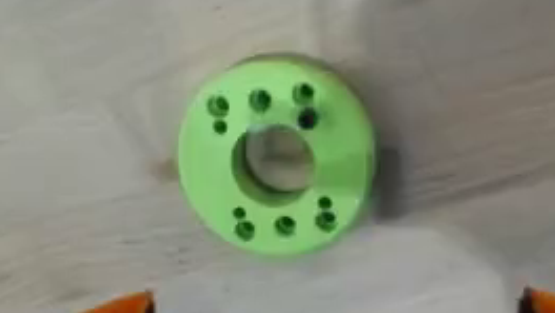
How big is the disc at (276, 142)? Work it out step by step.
Actual size ~ 8.7 cm
Endpoints: (276, 59), (276, 255)
Apparent size = 255 - 59 = 196 px
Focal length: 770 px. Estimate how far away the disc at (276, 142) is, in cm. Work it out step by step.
Depth = focal length * actual size / apparent size = 770 * 8.7 / 196 = 34.2 cm
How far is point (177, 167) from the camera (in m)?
0.37
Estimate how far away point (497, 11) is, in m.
0.32
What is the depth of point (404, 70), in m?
0.34
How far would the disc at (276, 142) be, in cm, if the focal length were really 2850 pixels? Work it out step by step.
Depth = focal length * actual size / apparent size = 2850 * 8.7 / 196 = 126.5 cm
